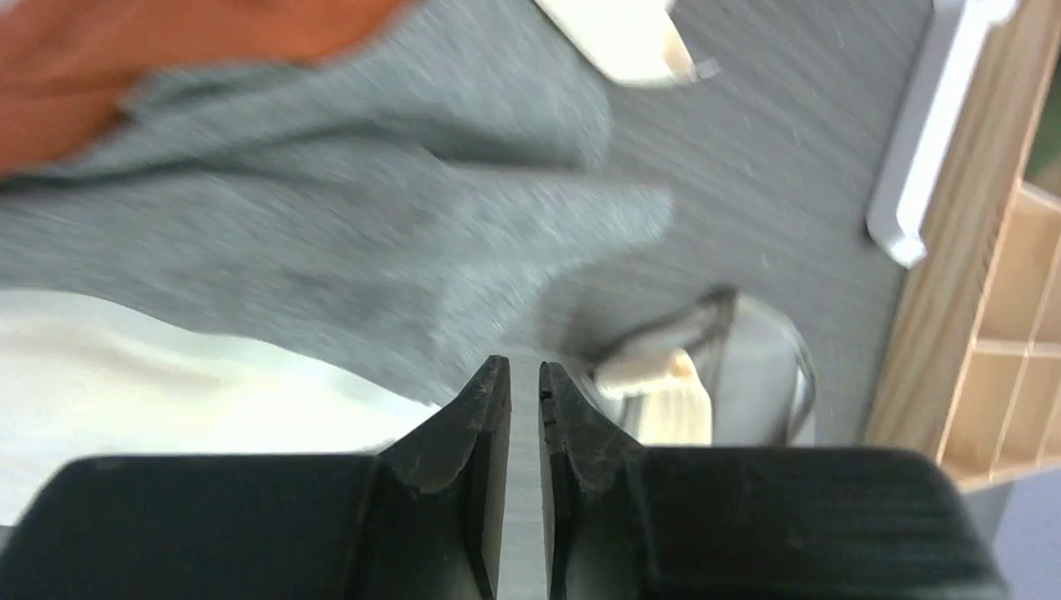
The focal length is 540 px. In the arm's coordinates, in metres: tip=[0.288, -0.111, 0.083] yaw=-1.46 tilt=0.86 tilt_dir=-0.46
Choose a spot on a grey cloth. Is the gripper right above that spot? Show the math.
Grey cloth: pixel (340, 209)
Spot straight below the gripper: (427, 322)
Error right in the image ≈ -0.035 m
Error up in the image ≈ 0.043 m
Image right, in the arm's axes = (cos(yaw), sin(yaw)) = (cos(-1.46), sin(-1.46)) = (0.111, -0.994)
Image up, in the arm's axes = (-sin(yaw), cos(yaw)) = (0.994, 0.111)
Move = error right * image right + error up * image up = -0.035 * (0.111, -0.994) + 0.043 * (0.994, 0.111) = (0.039, 0.040) m
Goal = tip + move = (0.288, -0.111) + (0.039, 0.040) = (0.327, -0.071) m
Distance to move = sqrt(0.039^2 + 0.040^2) = 0.056 m
Lined up (within 0.02 m)? 0.056 >= 0.02, so no
